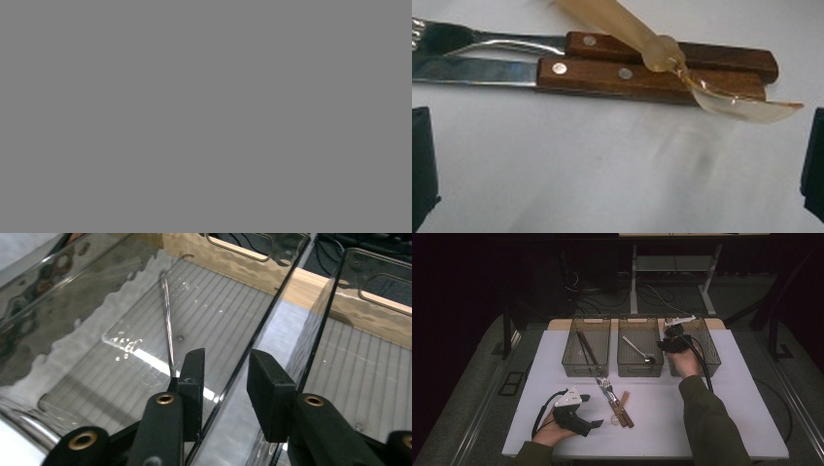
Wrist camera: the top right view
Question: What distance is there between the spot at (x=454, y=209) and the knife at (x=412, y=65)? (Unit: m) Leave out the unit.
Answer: 0.066

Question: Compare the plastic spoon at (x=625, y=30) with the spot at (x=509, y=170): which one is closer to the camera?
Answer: spot at (x=509, y=170)

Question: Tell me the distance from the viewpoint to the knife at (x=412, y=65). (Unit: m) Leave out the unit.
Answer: 0.151

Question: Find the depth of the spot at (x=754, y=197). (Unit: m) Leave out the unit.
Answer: 0.150

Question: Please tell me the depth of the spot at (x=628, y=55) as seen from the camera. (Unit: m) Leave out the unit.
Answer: 0.166

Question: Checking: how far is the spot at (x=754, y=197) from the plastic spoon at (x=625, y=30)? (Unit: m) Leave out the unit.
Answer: 0.084

